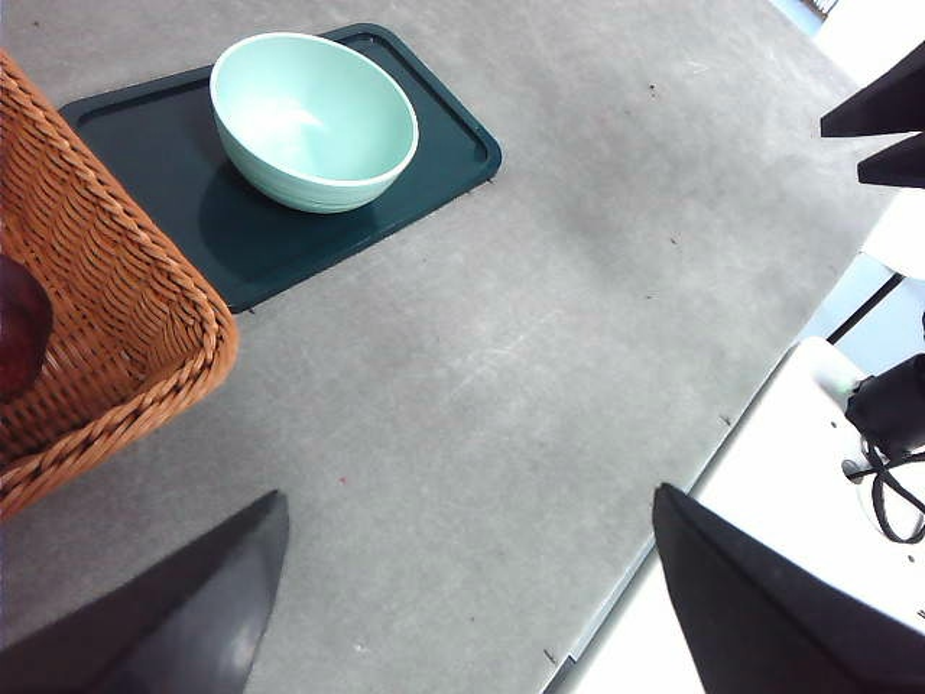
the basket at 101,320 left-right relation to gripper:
left
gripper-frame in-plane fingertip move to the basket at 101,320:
18.6 cm left, 3.1 cm down
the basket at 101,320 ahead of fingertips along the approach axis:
20.8 cm
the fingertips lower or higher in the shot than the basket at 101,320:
lower
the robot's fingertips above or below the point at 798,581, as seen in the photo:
above
